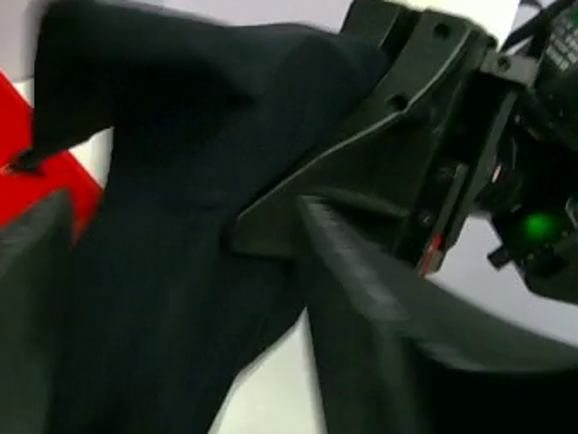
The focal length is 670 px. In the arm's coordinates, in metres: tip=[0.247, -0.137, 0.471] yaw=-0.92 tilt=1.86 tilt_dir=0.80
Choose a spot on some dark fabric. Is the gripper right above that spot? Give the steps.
Dark fabric: pixel (215, 108)
Where the gripper would land: below the image
Error right in the image ≈ 0.012 m
Error up in the image ≈ 0.067 m
Image right, in the arm's axes = (cos(yaw), sin(yaw)) = (cos(-0.92), sin(-0.92)) = (0.606, -0.796)
Image up, in the arm's axes = (-sin(yaw), cos(yaw)) = (0.796, 0.606)
Move = error right · image right + error up · image up = 0.012 · (0.606, -0.796) + 0.067 · (0.796, 0.606) = (0.061, 0.031) m
Goal = tip + move = (0.247, -0.137) + (0.061, 0.031) = (0.308, -0.106) m
Length of the move = √(0.061² + 0.031²) = 0.068 m
Lined up (within 0.02 m)? 0.068 ≥ 0.02, so no
